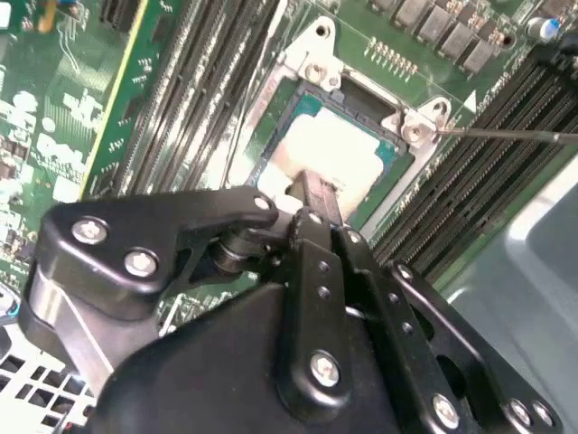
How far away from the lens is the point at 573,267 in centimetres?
13.7

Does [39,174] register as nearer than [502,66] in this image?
No

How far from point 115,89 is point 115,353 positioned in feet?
0.287

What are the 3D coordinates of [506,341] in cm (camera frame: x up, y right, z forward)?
(-5.2, 9.0, 14.5)

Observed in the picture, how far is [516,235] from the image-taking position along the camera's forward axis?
0.166 metres

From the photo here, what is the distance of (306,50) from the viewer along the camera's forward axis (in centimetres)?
13.6

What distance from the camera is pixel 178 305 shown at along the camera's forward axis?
0.199 metres

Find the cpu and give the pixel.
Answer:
(339, 146)

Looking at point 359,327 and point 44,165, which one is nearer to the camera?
point 359,327

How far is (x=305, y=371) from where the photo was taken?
0.060 meters

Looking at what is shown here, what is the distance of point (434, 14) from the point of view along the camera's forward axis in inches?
4.97

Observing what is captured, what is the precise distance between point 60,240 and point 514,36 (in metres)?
0.162

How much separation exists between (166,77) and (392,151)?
0.317ft

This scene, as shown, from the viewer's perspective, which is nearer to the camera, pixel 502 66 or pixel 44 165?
pixel 502 66

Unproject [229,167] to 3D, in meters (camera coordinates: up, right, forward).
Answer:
(0.021, -0.026, 0.159)

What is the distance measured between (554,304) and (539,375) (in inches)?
1.08

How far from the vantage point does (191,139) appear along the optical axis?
0.153 metres

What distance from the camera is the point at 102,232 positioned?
0.231 ft
